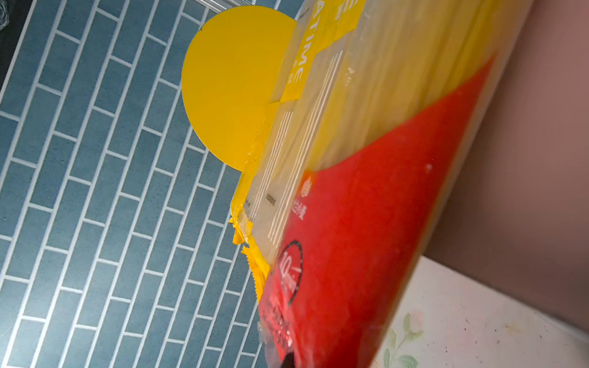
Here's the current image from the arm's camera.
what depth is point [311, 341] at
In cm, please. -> Point [311, 341] appears at a camera distance of 7.2 cm.
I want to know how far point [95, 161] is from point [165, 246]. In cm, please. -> The 3D distance between point [95, 161] and point [165, 246] comes to 19.1 cm.
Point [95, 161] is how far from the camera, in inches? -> Relative to the camera, point [95, 161] sits at a depth of 21.2 in.
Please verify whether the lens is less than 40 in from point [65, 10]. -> Yes.
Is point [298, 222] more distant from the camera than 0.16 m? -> No.
